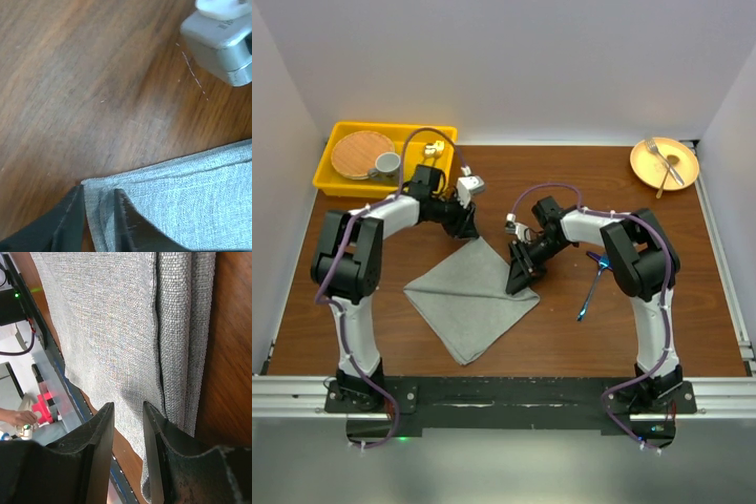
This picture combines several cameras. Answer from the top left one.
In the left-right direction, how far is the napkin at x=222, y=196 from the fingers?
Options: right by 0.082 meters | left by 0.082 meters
right by 0.082 meters
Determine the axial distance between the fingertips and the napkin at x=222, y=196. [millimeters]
19 millimeters
